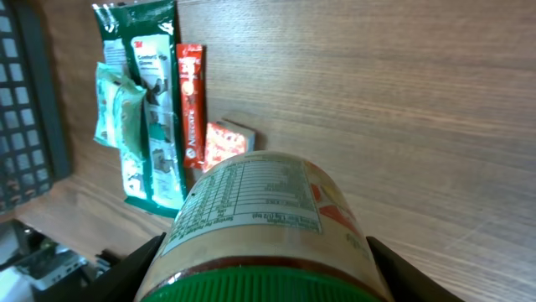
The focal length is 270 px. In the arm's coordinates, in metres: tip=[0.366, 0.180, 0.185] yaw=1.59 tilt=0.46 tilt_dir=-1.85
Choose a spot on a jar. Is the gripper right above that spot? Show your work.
Jar: at (265, 242)
Where the gripper would land: (353, 133)
Gap right in the image ≈ 0.012 m (as if seen from straight overhead; perspective puts the point's pixel left of the landing spot)
Gap up in the image ≈ 0.022 m (as if seen from straight overhead; perspective puts the point's pixel below the landing spot)
Image right, in the arm's axes = (cos(yaw), sin(yaw)) = (cos(1.59), sin(1.59)) = (-0.019, 1.000)
Image up, in the arm's axes = (-sin(yaw), cos(yaw)) = (-1.000, -0.019)
Move = gap right * image right + gap up * image up = 0.012 * (-0.019, 1.000) + 0.022 * (-1.000, -0.019) = (-0.022, 0.012) m
New position = tip + move = (0.366, 0.180) + (-0.022, 0.012) = (0.344, 0.192) m
Distance to move = sqrt((-0.022)^2 + 0.012^2) = 0.025 m
Lined up (within 0.02 m)? 0.025 >= 0.02, so no
